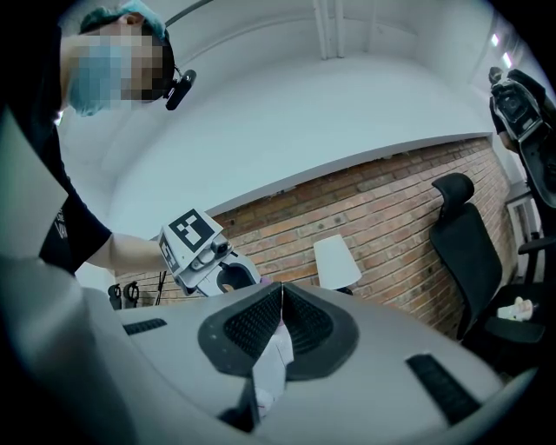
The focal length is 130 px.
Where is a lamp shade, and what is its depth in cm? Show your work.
Position in the image: (334, 262)
Endpoints: (317, 269), (352, 257)
Span in pixels = sqrt((352 - 317)^2 + (269 - 257)^2) = 37 px
Real span: about 12.9 cm
Distance = focal length * real span / span in pixels = 130 * 12.9 / 37 = 45.3 cm
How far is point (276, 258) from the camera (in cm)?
62.0
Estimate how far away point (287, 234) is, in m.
0.636
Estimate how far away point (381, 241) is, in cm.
52.1
